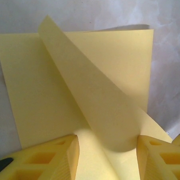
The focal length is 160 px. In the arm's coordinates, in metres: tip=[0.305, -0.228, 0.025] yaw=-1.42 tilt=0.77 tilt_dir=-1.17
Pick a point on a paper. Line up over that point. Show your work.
Paper: at (112, 56)
Going straight down, the gripper lands at: (106, 142)
Offset right in the image ≈ 0.014 m
Offset up in the image ≈ 0.048 m
Image right, in the arm's axes = (cos(yaw), sin(yaw)) = (cos(-1.42), sin(-1.42)) = (0.150, -0.989)
Image up, in the arm's axes = (-sin(yaw), cos(yaw)) = (0.989, 0.150)
Move = offset right × image right + offset up × image up = 0.014 × (0.150, -0.989) + 0.048 × (0.989, 0.150) = (0.050, -0.007) m
Goal = tip + move = (0.305, -0.228) + (0.050, -0.007) = (0.355, -0.235) m
Distance to move = √(0.050² + (-0.007)²) = 0.050 m
Lined up before moving (within 0.02 m)? 0.050 ≥ 0.02, so no
